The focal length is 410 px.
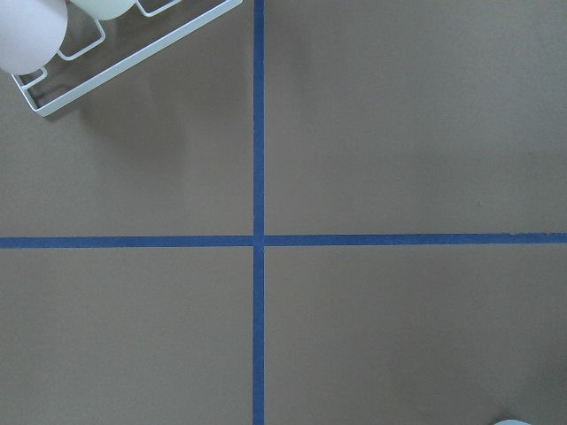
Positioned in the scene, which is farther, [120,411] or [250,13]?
[250,13]

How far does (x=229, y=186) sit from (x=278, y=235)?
65 mm

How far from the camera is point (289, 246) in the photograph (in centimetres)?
37.6

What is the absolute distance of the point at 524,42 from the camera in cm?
40.6

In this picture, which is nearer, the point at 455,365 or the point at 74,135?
the point at 455,365

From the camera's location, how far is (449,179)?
15.20 inches

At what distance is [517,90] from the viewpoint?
1.308 feet

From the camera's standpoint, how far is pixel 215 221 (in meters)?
0.379

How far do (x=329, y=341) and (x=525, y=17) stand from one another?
14.66 inches

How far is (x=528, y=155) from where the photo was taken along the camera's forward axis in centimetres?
39.0

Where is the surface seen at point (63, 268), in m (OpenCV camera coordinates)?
(-0.199, 0.049, 0.372)

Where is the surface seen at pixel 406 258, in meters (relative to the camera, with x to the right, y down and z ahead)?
(0.111, 0.040, 0.376)

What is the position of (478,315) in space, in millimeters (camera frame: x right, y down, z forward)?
(175, 90, 369)

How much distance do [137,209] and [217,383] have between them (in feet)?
0.564

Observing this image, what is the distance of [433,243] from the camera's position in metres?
0.378

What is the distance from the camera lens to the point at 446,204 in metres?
0.383

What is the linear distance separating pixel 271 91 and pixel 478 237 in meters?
0.237

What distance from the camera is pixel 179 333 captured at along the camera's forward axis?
0.365 meters

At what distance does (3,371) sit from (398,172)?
15.61 inches

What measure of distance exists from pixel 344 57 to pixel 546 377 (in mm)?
347

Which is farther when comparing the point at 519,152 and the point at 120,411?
the point at 519,152
